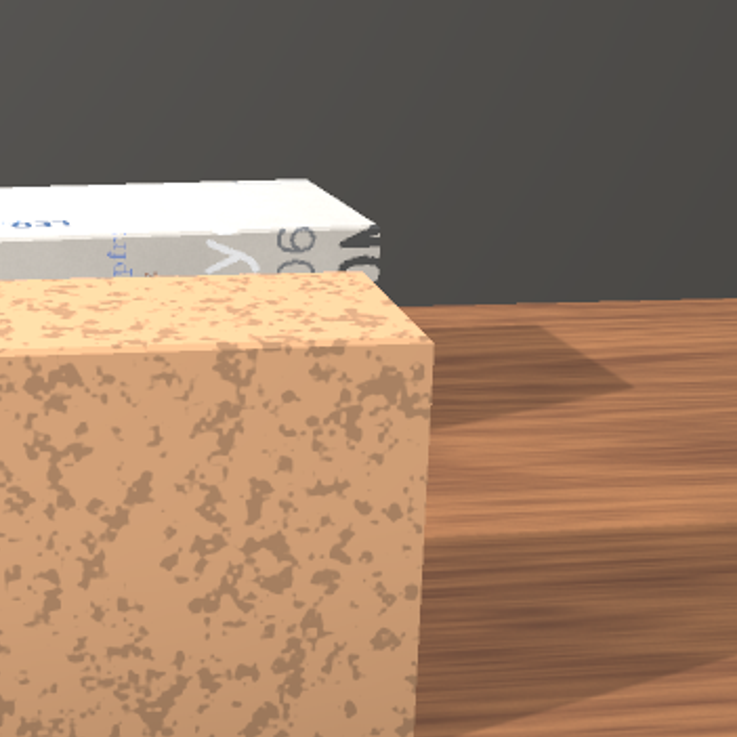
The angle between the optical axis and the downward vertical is 73 degrees.
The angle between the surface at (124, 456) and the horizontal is 90 degrees.
